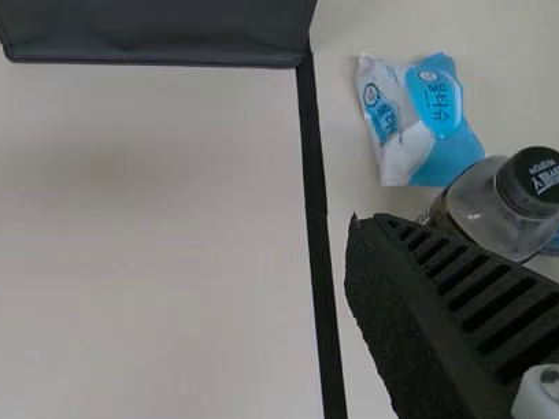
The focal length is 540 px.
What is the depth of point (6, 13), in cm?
48.6
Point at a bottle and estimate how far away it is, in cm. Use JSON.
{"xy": [506, 204], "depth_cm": 31.8}
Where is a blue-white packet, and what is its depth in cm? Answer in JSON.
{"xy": [424, 138], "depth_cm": 44.0}
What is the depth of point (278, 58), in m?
0.527
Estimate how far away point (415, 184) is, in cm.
46.6
